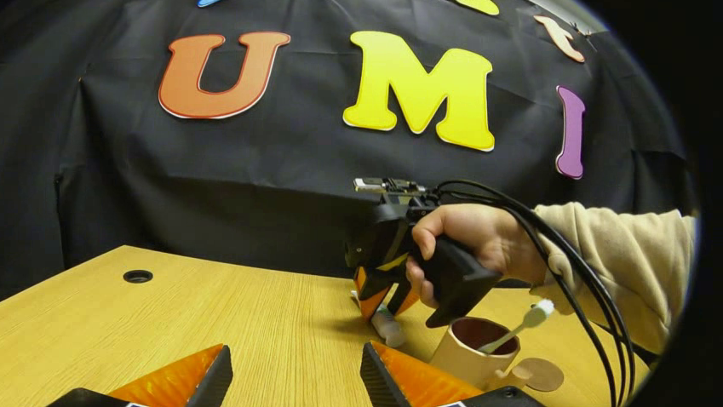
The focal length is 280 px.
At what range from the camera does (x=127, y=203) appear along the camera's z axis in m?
0.431

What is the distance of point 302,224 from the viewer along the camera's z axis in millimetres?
515

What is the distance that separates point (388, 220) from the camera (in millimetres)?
250

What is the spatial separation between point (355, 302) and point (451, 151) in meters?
0.388

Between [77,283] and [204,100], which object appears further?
[204,100]

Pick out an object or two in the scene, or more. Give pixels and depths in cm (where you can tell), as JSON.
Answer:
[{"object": "round coaster", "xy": [539, 374]}, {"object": "toothpaste", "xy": [388, 327], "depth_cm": 30.6}, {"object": "sleeve", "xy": [628, 259]}, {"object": "beige cup", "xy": [467, 353], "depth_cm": 16.6}, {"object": "toothbrush", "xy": [525, 323]}]

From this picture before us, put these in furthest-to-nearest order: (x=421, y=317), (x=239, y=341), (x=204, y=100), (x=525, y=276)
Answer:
(x=204, y=100)
(x=421, y=317)
(x=239, y=341)
(x=525, y=276)

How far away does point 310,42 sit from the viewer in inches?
20.21

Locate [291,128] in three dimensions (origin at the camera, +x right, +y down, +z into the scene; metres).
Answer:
(-0.129, -0.169, 0.506)

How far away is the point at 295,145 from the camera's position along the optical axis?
1.663 ft

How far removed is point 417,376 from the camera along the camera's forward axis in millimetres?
100

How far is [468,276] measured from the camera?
18.7 centimetres

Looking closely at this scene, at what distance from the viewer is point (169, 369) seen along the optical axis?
7.8cm

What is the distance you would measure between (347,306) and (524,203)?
1.631 feet

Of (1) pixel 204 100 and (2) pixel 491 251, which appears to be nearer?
(2) pixel 491 251

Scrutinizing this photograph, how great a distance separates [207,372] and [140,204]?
0.537 m

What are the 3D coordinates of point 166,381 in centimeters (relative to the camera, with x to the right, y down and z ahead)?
(-7.8, 8.4, 6.8)

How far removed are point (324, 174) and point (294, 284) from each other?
239 millimetres
